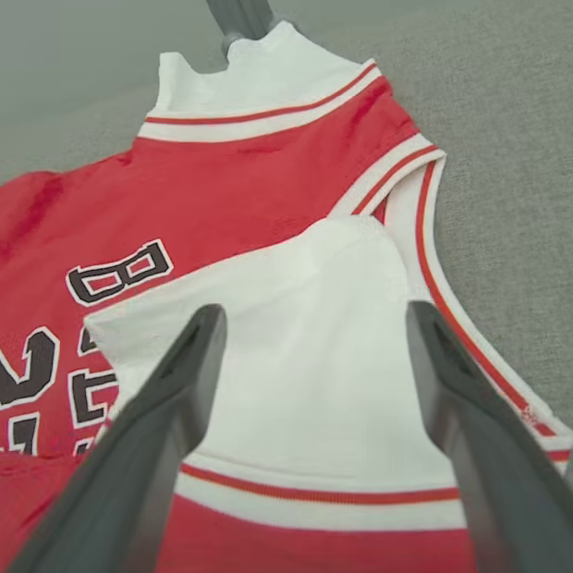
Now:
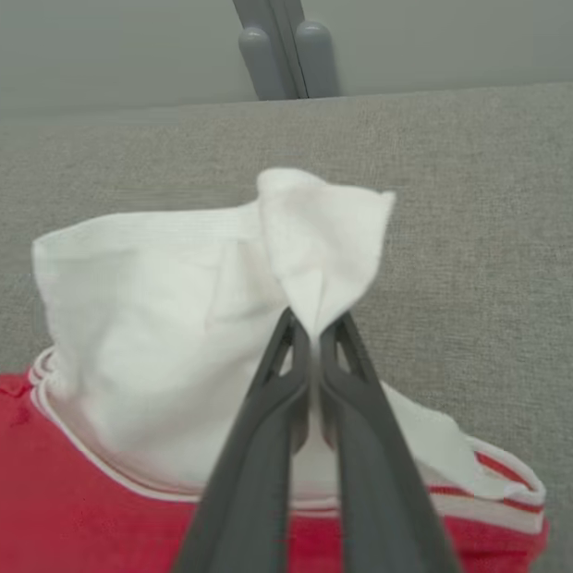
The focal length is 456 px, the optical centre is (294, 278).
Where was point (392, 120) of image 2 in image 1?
[343, 33]
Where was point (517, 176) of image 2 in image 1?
[439, 41]
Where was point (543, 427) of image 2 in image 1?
[475, 173]
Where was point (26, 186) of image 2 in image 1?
[69, 142]
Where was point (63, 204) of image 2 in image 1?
[101, 144]
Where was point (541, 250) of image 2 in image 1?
[461, 77]
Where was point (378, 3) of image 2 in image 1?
out of view
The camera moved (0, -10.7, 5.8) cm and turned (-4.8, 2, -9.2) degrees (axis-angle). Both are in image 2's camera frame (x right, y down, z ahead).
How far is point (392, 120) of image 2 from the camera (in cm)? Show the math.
In image 1: (343, 33)
Lens distortion: small
Without the rotation = (343, 33) rotated by (4.8, -2, 9.2) degrees = (372, -7)
Parallax in y = -7 - 120 = -127 px
Pixels from centre = -7 - 278 = -285 px
Depth = (focal length * move down - pixels from centre * move ahead) / parallax = (456 * (-10.7) - (-285) * 5.8) / (-127) = (-4879.2 - (-1653)) / (-127) = -3226.2 / (-127) = 25.4 cm
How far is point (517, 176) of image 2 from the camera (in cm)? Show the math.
In image 1: (439, 41)
Lens distortion: small
Without the rotation = (439, 41) rotated by (4.8, -2, 9.2) degrees = (468, 20)
Parallax in y = 20 - 176 = -156 px
Pixels from centre = 20 - 278 = -258 px
Depth = (focal length * move down - pixels from centre * move ahead) / parallax = (456 * (-10.7) - (-258) * 5.8) / (-156) = (-4879.2 - (-1496.4)) / (-156) = -3382.8 / (-156) = 21.7 cm
